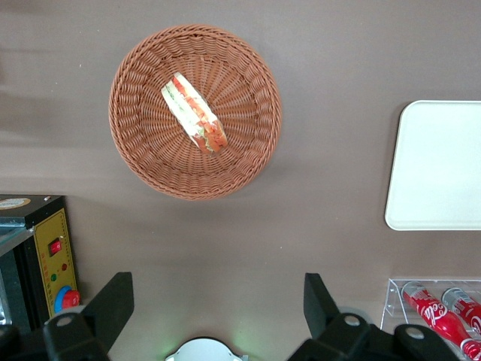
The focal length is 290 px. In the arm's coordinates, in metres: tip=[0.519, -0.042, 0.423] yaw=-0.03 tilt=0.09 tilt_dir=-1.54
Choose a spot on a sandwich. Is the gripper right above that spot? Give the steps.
Sandwich: pixel (195, 113)
Going straight down, the gripper lands at: (233, 157)
Offset right in the image ≈ -0.056 m
Offset up in the image ≈ 0.084 m
Image right, in the arm's axes = (cos(yaw), sin(yaw)) = (cos(-0.03), sin(-0.03)) = (1.000, -0.030)
Image up, in the arm's axes = (-sin(yaw), cos(yaw)) = (0.030, 1.000)
Move = offset right * image right + offset up * image up = -0.056 * (1.000, -0.030) + 0.084 * (0.030, 1.000) = (-0.053, 0.086) m
New position = tip + move = (0.519, -0.042) + (-0.053, 0.086) = (0.466, 0.044) m
Length of the move = sqrt((-0.053)^2 + 0.086^2) = 0.101 m
Lined up (within 0.02 m)? 0.101 >= 0.02, so no
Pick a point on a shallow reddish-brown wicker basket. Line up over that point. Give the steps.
Shallow reddish-brown wicker basket: pixel (124, 127)
Going straight down, the gripper lands at: (233, 157)
Offset right in the image ≈ -0.191 m
Offset up in the image ≈ 0.060 m
Image right, in the arm's axes = (cos(yaw), sin(yaw)) = (cos(-0.03), sin(-0.03)) = (1.000, -0.030)
Image up, in the arm's axes = (-sin(yaw), cos(yaw)) = (0.030, 1.000)
Move = offset right * image right + offset up * image up = -0.191 * (1.000, -0.030) + 0.060 * (0.030, 1.000) = (-0.189, 0.066) m
New position = tip + move = (0.519, -0.042) + (-0.189, 0.066) = (0.330, 0.024) m
Length of the move = sqrt((-0.189)^2 + 0.066^2) = 0.200 m
Lined up before the move (within 0.02 m)? 0.200 >= 0.02, so no
